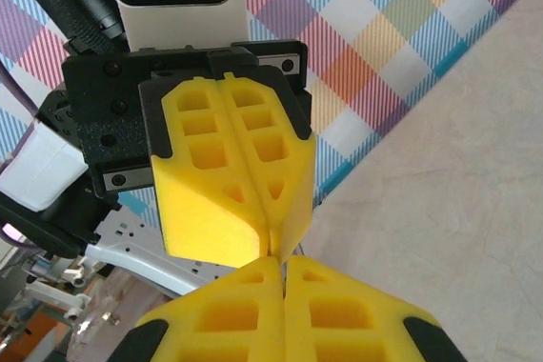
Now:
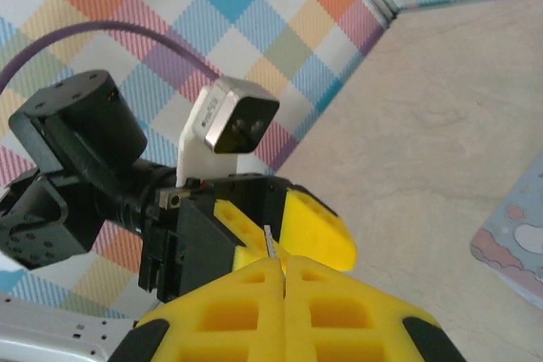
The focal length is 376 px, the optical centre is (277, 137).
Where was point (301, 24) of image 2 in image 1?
out of view
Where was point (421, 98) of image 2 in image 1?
out of view
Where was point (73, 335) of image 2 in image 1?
[192, 270]
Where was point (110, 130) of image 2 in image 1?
moved
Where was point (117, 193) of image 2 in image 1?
hidden
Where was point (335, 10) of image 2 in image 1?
out of view
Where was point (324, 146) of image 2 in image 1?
[441, 115]
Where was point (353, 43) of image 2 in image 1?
out of view
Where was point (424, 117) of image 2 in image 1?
out of view
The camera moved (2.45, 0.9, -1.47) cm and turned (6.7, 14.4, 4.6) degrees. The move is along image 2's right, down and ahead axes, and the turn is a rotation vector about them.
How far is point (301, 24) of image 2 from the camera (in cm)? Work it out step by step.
In image 1: out of view, so can't triangulate
Estimated depth: about 82.0 cm
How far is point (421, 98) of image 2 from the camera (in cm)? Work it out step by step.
In image 1: out of view, so can't triangulate
Estimated depth: about 60.0 cm
